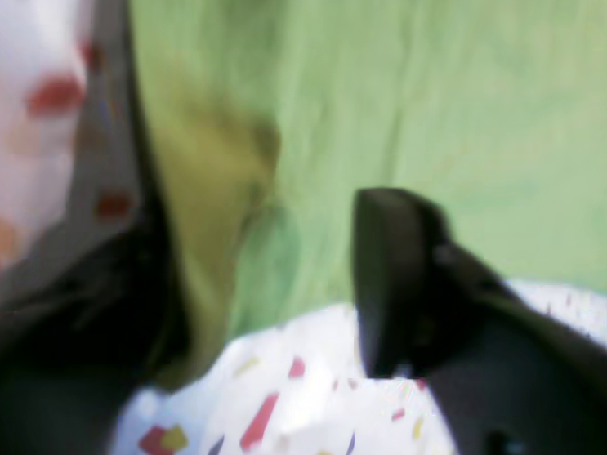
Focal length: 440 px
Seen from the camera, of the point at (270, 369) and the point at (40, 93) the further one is the point at (270, 369).
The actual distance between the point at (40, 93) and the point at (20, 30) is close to 1.1 cm.
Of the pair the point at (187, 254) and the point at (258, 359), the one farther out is the point at (258, 359).
